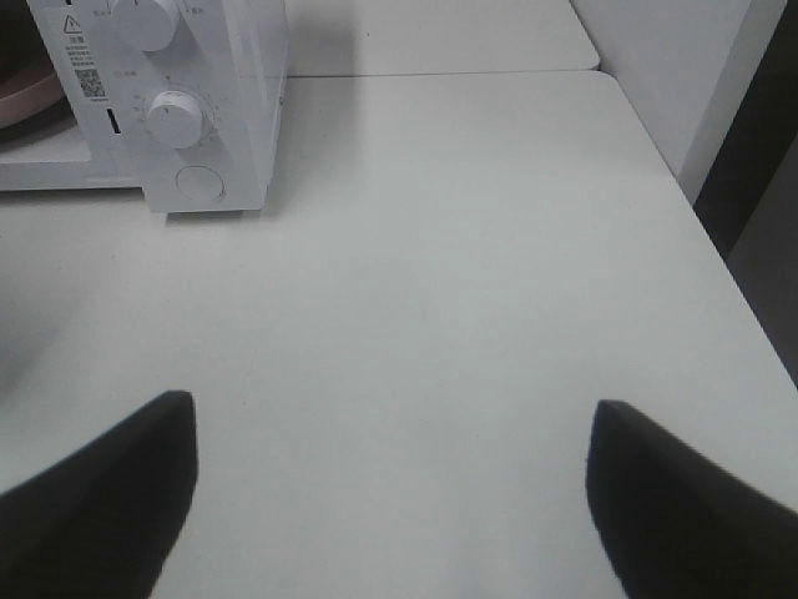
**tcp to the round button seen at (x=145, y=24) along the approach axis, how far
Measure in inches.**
approximately 12.4 inches

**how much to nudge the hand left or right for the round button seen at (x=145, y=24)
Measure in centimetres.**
left 14.8 centimetres

